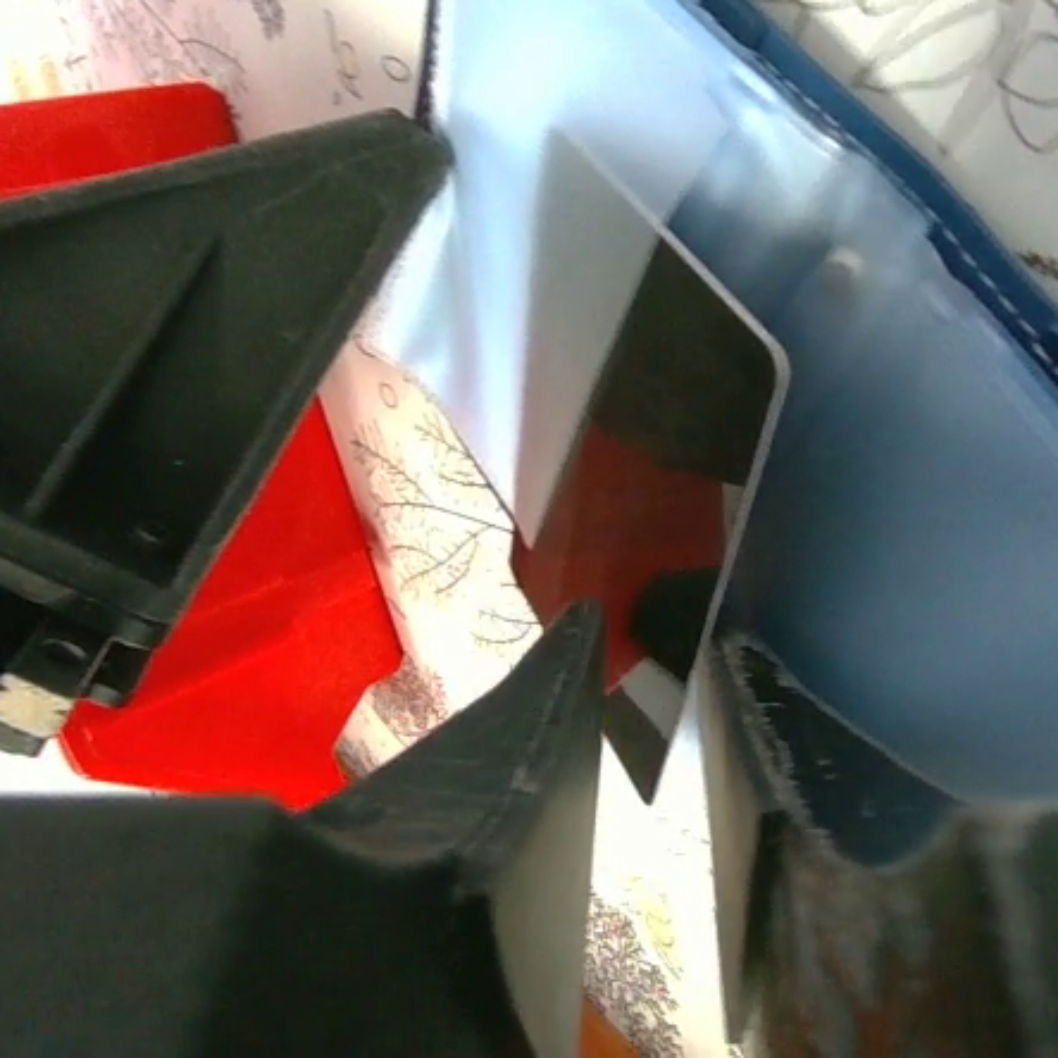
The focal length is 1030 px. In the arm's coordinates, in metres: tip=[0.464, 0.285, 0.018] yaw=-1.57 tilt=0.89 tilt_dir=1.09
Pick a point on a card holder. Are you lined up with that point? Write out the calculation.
Card holder: at (1023, 592)
Where the gripper would land if lowered straight down: (658, 621)
Error right in the picture ≈ 0.049 m
Error up in the picture ≈ 0.025 m
Picture right, in the arm's axes = (cos(yaw), sin(yaw)) = (cos(-1.57), sin(-1.57)) = (0.001, -1.000)
Picture up, in the arm's axes = (-sin(yaw), cos(yaw)) = (1.000, 0.001)
Move = error right × picture right + error up × picture up = 0.049 × (0.001, -1.000) + 0.025 × (1.000, 0.001) = (0.025, -0.049) m
New position = tip + move = (0.464, 0.285) + (0.025, -0.049) = (0.489, 0.236) m
Distance to move = √(0.025² + (-0.049)²) = 0.055 m
Lined up (within 0.02 m)? 0.055 ≥ 0.02, so no
